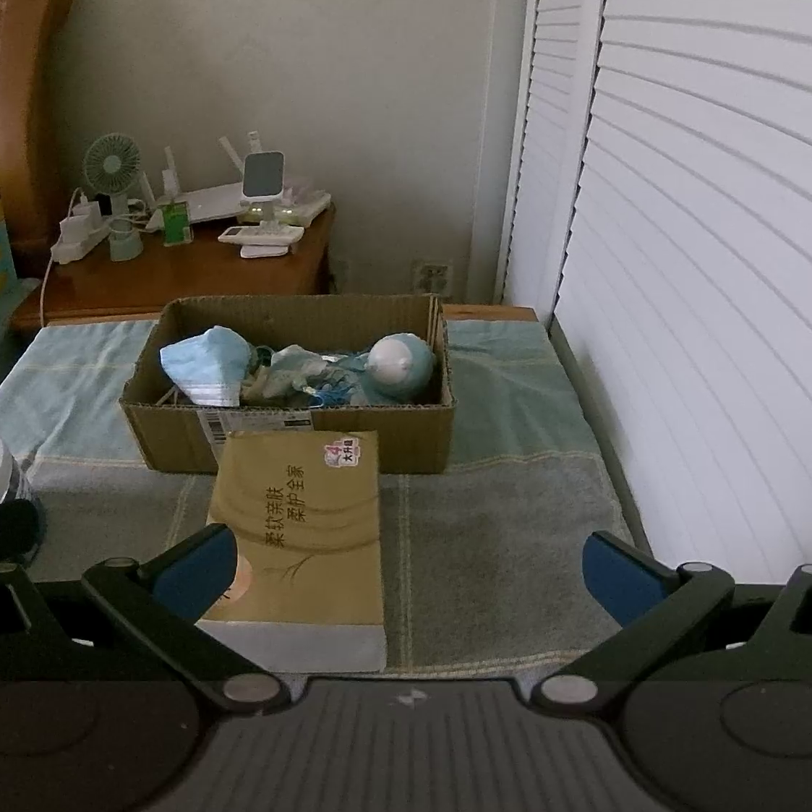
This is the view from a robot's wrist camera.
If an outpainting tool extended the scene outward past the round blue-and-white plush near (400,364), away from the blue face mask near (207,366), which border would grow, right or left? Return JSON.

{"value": "right"}

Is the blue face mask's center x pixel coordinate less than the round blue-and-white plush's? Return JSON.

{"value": "yes"}

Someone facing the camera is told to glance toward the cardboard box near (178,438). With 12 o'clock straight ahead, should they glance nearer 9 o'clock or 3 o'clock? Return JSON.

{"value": "3 o'clock"}

